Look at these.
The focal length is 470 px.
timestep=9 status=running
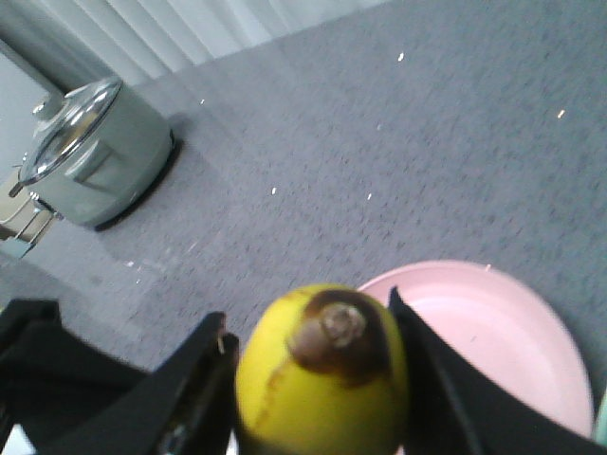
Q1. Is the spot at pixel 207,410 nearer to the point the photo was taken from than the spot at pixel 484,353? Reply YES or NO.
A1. YES

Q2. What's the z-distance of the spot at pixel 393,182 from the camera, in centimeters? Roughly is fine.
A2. Approximately 46 centimeters

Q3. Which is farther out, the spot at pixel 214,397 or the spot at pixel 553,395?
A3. The spot at pixel 553,395

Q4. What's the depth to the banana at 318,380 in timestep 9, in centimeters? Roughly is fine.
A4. Approximately 8 centimeters

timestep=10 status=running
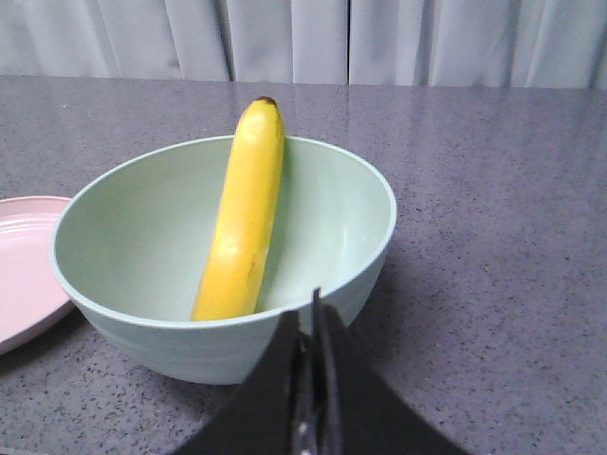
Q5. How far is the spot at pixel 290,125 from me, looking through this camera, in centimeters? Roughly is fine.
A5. Approximately 62 centimeters

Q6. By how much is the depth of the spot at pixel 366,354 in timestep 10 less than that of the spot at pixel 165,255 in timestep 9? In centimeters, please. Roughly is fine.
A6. 34 centimeters

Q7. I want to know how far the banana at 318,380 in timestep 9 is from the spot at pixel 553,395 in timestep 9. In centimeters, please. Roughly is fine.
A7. Approximately 24 centimeters

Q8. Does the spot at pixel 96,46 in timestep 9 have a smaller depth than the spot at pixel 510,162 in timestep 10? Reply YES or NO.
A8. NO

